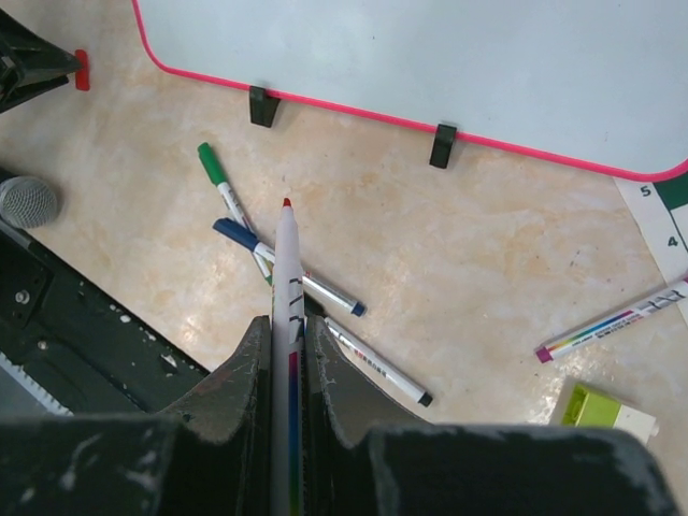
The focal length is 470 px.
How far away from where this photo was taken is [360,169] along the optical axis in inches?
14.80

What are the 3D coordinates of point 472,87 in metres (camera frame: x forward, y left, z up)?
(0.308, -0.082, 0.110)

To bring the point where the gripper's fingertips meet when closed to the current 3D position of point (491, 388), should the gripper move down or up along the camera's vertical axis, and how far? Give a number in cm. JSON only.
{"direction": "down", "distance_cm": 7.2}

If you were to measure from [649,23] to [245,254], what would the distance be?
12.04 inches

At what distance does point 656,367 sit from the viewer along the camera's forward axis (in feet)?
1.044

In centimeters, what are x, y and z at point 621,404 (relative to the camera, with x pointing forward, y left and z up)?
(29.4, -16.8, -8.9)

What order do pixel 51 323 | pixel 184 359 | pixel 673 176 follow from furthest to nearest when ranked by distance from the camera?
pixel 51 323
pixel 184 359
pixel 673 176

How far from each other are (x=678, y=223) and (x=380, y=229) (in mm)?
197

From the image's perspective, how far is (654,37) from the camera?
254 mm

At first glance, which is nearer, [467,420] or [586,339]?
[586,339]

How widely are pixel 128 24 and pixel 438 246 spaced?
1.219ft

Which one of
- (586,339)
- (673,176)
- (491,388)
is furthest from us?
(491,388)

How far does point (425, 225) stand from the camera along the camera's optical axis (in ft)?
1.184

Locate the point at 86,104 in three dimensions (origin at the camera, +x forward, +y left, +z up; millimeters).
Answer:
(451, 262, 156)

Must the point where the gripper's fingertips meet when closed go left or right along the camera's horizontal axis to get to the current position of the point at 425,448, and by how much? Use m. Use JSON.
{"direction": "right", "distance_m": 0.022}

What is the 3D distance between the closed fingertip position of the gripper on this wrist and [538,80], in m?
0.233

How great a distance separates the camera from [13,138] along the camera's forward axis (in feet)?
1.554

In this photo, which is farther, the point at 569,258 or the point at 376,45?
the point at 569,258

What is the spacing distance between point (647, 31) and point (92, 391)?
0.493 meters

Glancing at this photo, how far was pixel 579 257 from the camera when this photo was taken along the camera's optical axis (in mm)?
334

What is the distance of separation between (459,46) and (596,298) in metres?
0.191

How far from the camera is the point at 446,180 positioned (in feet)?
1.178

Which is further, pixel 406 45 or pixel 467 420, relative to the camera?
pixel 467 420

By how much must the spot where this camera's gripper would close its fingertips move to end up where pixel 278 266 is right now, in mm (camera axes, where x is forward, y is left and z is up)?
(6, 5, 19)

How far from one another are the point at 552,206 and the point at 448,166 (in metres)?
0.078

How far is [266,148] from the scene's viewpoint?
0.398 metres

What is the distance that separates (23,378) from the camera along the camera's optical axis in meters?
0.444
